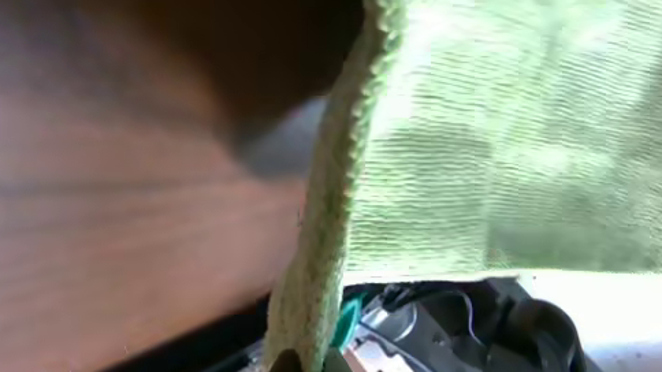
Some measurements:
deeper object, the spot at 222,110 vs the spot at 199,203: The spot at 199,203.
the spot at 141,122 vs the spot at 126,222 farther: The spot at 126,222.
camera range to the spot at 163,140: 10 centimeters.
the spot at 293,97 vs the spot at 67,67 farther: The spot at 293,97.
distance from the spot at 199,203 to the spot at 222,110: 4 centimeters.
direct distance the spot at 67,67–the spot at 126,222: 5 centimeters.
